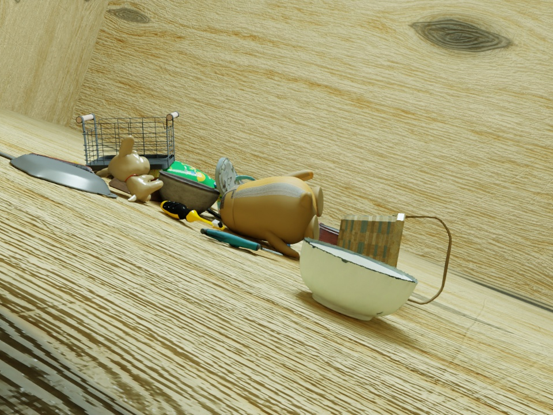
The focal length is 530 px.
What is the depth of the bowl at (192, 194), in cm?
116.4
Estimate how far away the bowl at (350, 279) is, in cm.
69.6
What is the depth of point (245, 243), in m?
0.889
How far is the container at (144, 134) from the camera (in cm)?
135.0
